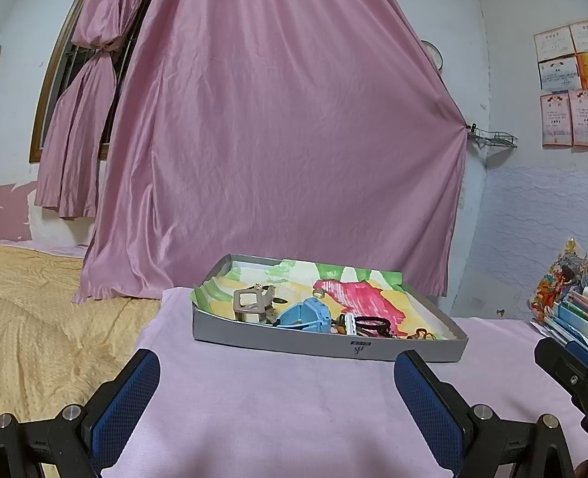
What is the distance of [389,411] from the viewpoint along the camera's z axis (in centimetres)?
21.3

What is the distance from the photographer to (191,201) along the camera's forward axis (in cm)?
99.4

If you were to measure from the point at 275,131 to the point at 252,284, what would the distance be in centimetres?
78.9

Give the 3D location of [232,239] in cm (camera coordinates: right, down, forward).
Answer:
(-23.2, 0.0, 106.0)

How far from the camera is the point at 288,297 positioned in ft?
1.422

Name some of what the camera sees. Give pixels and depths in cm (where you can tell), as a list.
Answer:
- black hair tie (371,323)
- pink cloth (282,411): 20.0 cm
- blue clip (305,316): 32.2 cm
- grey tray (328,346): 28.1 cm

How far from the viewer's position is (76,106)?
1.031 metres

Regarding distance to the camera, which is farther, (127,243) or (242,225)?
(242,225)

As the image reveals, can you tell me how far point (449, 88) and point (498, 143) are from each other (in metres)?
0.385

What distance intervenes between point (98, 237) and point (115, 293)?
1.020ft

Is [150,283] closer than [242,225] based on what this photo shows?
Yes

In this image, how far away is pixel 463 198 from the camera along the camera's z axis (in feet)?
4.340

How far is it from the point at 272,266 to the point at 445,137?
1.143 meters

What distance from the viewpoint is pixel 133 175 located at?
0.911 meters

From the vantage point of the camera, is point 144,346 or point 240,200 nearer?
point 144,346

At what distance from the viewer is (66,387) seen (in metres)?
0.362

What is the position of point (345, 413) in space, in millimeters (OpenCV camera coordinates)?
(46, 148, 206)

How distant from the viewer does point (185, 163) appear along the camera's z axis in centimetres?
97.9
